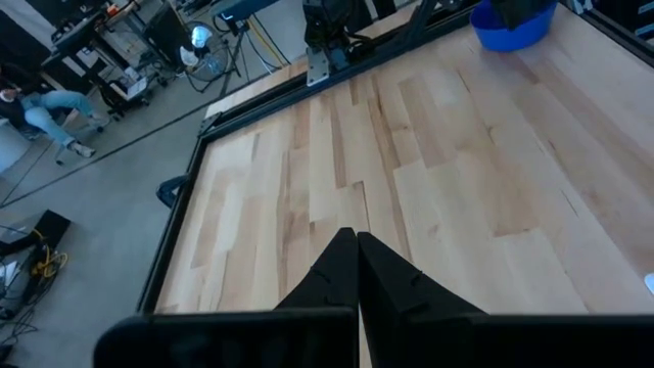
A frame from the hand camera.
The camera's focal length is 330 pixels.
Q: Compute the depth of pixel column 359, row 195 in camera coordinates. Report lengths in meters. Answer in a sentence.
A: The depth is 0.46 m.
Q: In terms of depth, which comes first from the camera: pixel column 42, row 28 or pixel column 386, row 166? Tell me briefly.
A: Closer: pixel column 386, row 166
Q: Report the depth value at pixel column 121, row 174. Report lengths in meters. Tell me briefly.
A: Somewhere near 3.16 m.
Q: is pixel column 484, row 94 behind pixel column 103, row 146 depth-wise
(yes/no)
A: No
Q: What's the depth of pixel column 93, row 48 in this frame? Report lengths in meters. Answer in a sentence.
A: I'd estimate 3.66 m.
